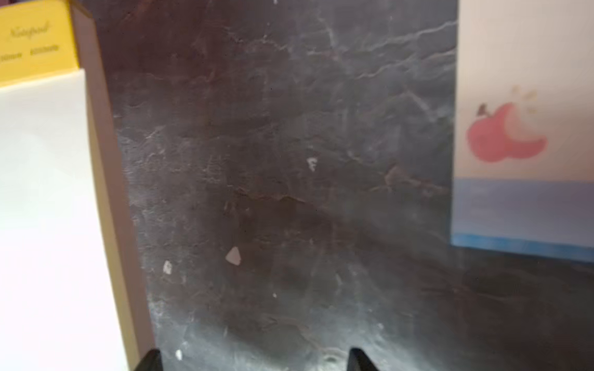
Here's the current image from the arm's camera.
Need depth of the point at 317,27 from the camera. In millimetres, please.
It's about 161 millimeters away.

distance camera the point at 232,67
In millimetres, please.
It's about 182 millimeters away.

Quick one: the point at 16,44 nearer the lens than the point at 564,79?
yes

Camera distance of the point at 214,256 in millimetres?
It's roughly 180 millimeters from the lens.

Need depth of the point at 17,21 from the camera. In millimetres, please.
I'd say 84 millimeters.

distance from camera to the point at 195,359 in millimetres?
Approximately 181 millimeters.

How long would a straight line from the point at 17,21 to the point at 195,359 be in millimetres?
Close to 161 millimeters.

